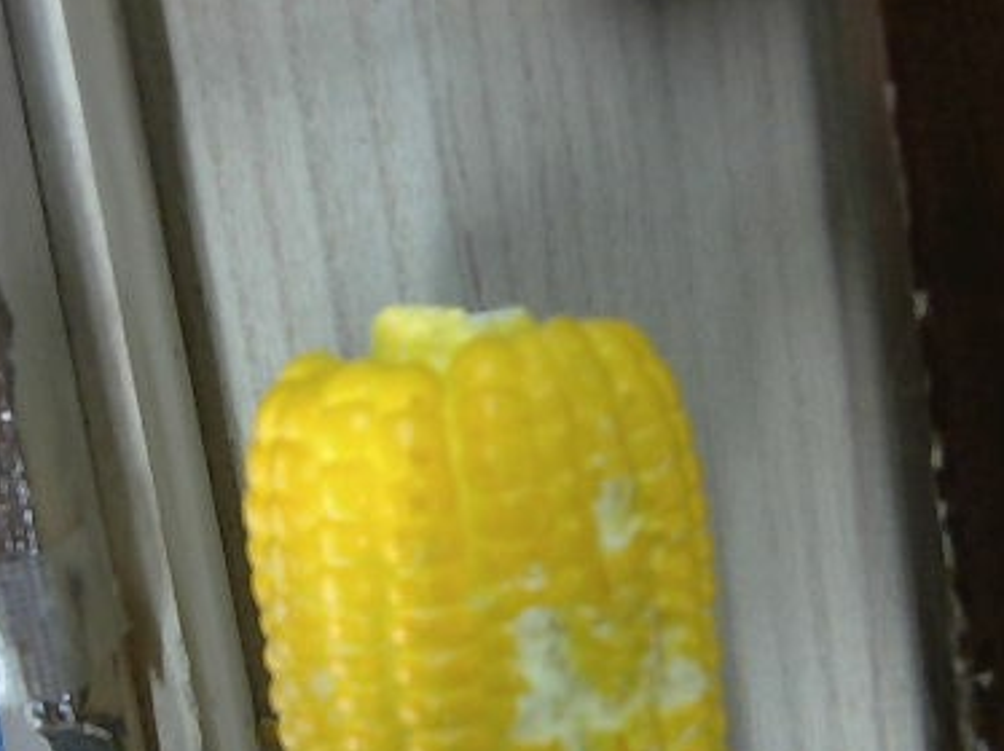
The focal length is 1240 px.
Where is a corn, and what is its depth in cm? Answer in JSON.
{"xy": [495, 658], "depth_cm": 13.1}
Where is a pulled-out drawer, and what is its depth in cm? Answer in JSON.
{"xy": [438, 71], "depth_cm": 23.2}
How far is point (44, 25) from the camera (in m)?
0.19
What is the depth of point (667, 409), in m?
0.14
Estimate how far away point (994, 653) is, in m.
0.19
